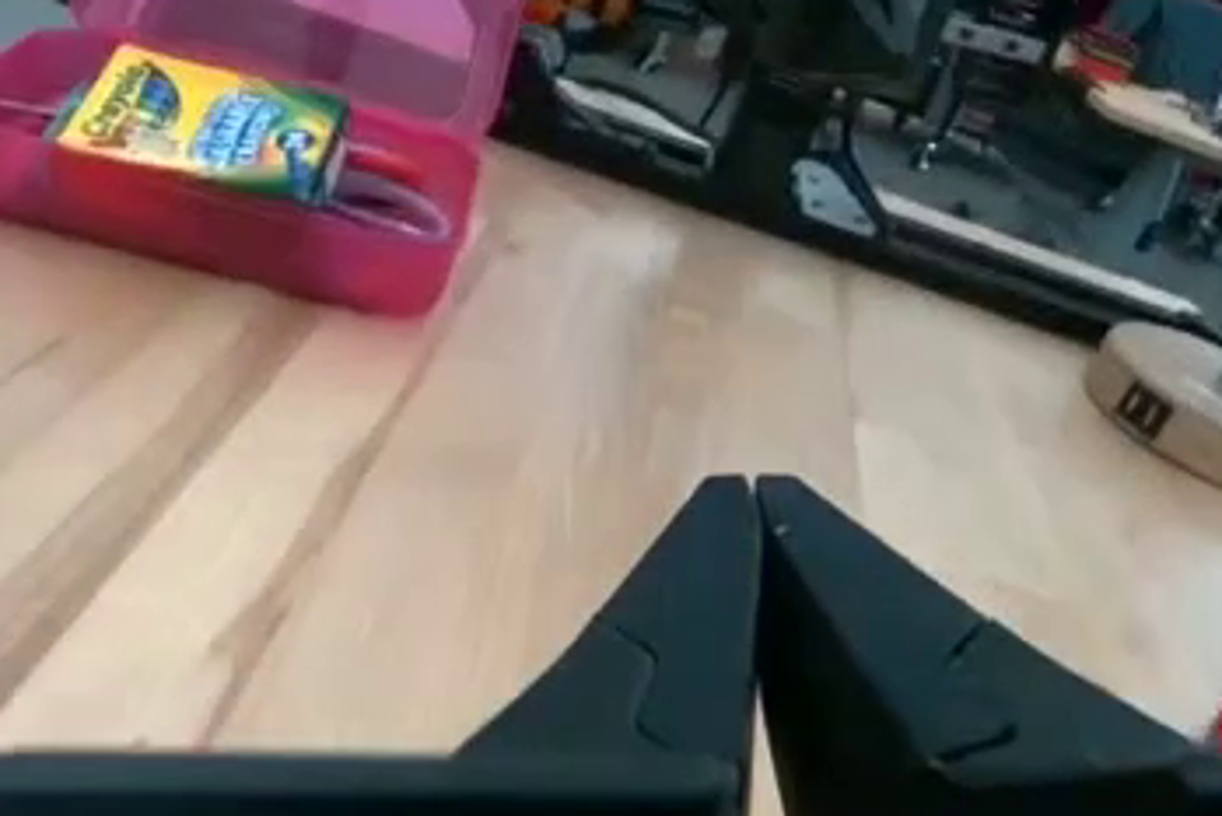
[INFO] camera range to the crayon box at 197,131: 462 millimeters
